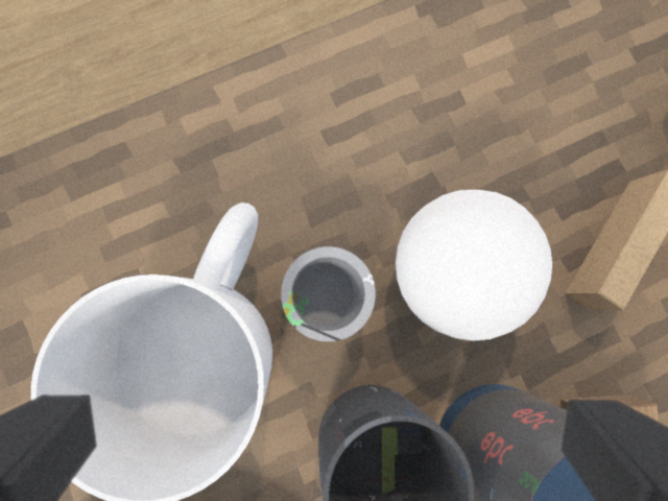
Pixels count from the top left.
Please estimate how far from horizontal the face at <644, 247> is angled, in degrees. 0°.
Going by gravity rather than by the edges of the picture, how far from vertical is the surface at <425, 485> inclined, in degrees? 2°.
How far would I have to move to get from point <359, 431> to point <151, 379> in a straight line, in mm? 110 millimetres.
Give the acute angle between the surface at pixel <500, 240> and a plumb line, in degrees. 79°.
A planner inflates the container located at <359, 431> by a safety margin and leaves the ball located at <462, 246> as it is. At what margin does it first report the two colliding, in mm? 33 millimetres.
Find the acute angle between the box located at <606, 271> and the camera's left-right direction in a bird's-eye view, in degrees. 57°.
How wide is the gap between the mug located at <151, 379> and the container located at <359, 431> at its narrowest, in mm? 30 millimetres.
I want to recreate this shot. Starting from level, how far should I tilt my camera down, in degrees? 83°.
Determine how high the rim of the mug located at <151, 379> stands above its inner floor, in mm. 72 millimetres.
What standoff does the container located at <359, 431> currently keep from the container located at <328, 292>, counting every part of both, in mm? 28 millimetres.
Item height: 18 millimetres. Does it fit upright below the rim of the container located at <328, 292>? Yep.
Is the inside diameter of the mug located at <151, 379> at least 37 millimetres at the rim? Yep.
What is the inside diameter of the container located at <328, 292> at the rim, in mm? 31 millimetres.
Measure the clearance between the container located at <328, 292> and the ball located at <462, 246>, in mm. 12 millimetres.
